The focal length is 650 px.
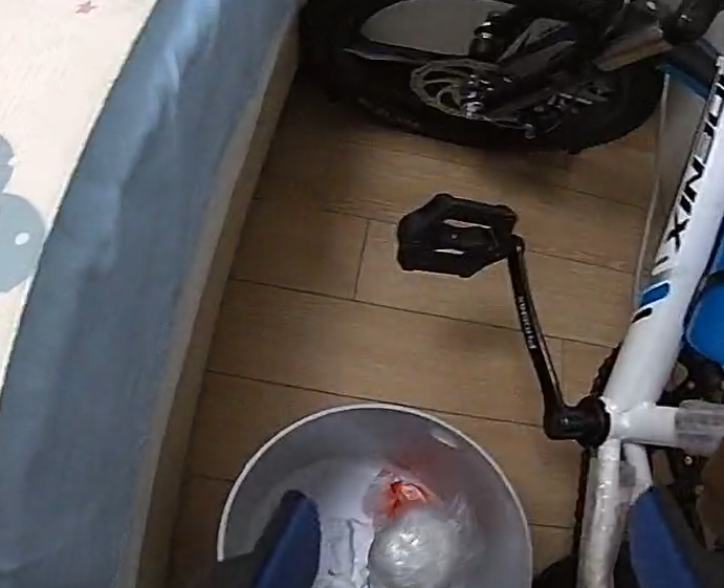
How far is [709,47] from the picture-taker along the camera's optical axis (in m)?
0.492

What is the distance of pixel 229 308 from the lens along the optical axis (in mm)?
788

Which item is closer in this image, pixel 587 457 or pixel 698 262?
pixel 698 262

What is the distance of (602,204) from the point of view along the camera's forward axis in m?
0.911

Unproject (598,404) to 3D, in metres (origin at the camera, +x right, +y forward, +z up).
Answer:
(0.187, 0.481, -0.087)

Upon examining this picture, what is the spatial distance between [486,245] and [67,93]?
1.105 feet

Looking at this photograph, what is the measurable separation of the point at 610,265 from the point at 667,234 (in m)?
0.428

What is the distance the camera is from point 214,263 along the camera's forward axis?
0.562 metres

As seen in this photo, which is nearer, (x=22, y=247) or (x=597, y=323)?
(x=22, y=247)

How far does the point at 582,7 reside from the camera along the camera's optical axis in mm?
528

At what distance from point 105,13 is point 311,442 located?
33.0cm

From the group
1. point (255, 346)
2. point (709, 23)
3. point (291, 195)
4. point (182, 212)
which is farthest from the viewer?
point (291, 195)

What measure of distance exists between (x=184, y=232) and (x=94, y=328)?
5.15 inches

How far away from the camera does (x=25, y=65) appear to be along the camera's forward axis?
0.301 metres

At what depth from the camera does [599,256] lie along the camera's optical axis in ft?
2.862

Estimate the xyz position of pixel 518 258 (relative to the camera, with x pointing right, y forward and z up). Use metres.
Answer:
(0.127, 0.516, 0.030)

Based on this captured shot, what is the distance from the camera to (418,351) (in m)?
0.790

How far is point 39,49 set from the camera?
0.307 metres

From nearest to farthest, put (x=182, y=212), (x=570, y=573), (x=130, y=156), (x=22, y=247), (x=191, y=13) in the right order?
(x=22, y=247), (x=130, y=156), (x=191, y=13), (x=182, y=212), (x=570, y=573)

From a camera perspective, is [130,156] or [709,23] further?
[709,23]

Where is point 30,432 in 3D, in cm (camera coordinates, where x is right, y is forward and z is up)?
(-14.6, 24.8, -5.6)

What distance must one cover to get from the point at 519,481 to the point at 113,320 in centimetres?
55.3

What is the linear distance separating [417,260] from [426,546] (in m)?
0.292
